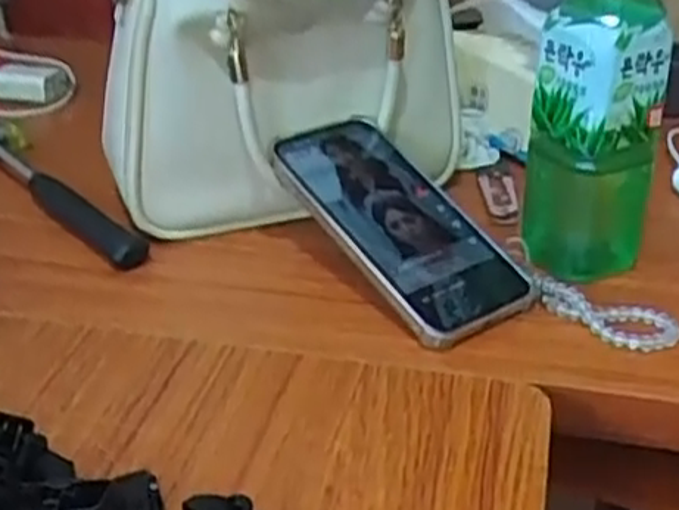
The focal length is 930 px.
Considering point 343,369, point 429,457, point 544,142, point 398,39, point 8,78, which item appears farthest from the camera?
point 8,78

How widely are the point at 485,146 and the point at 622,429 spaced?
28.6cm

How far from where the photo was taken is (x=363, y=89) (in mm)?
608

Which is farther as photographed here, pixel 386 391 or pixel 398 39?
pixel 398 39

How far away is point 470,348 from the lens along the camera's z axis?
48.7 cm

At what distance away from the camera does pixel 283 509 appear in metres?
0.387

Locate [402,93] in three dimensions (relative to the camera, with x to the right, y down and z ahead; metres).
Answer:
(0.042, -0.106, 0.617)

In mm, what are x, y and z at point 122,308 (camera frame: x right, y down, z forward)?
(-119, 29, 514)

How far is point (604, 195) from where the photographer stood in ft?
1.730

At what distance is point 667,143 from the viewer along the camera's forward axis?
67.6 cm

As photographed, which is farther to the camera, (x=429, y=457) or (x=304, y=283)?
(x=304, y=283)

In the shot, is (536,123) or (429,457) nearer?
(429,457)

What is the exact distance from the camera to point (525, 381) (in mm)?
462

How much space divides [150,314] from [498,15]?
0.376 metres

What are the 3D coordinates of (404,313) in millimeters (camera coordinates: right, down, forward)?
(35, 31, 500)

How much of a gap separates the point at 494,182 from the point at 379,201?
0.151 metres

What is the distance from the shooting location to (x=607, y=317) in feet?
1.652

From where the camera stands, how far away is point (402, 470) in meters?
0.408

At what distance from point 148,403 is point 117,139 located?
20.0 cm

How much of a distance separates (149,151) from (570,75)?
256mm

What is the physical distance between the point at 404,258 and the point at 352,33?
0.159 meters

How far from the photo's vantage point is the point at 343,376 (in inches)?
18.44

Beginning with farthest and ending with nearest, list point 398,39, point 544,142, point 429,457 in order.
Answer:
point 398,39 → point 544,142 → point 429,457
